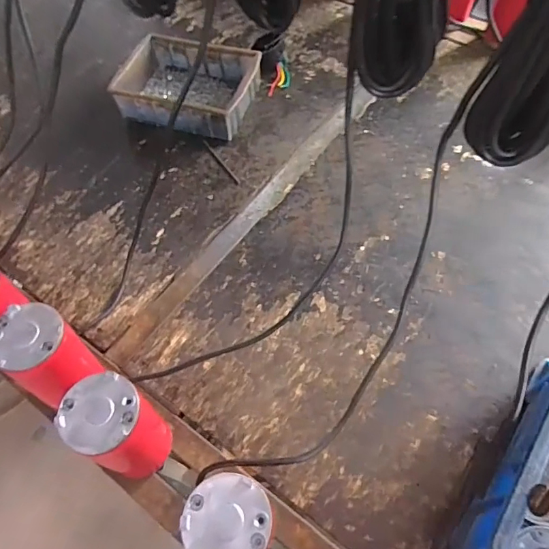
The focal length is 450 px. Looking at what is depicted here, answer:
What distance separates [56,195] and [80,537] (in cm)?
96.2

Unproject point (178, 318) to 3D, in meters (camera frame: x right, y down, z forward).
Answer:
(-0.142, 0.065, 0.670)

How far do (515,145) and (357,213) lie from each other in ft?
1.283

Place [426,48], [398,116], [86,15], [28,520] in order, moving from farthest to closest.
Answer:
[28,520] > [86,15] > [398,116] > [426,48]

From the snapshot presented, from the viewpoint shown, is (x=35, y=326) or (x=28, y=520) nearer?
(x=35, y=326)

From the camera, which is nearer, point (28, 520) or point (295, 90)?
point (295, 90)

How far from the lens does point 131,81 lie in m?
0.895

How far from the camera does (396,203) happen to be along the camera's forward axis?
2.518ft

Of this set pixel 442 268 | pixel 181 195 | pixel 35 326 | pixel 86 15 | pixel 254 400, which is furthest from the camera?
pixel 86 15

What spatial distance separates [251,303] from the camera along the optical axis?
67.8cm

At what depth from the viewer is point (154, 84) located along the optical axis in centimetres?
92.7

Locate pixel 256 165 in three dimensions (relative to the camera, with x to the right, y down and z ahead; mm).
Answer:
(-32, -195, 816)

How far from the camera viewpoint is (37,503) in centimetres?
127.5

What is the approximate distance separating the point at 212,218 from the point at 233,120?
212mm

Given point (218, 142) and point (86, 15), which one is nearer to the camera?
point (218, 142)

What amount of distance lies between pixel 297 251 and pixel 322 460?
31.1 centimetres

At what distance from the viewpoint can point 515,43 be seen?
0.997 ft

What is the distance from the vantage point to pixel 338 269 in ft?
2.294

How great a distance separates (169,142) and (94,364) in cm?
46.2

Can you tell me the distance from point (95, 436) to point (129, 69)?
73.1 centimetres

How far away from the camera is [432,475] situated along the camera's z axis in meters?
0.553

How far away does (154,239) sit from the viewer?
74.5cm

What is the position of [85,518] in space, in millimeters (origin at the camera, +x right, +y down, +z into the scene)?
(-520, 669, 1247)
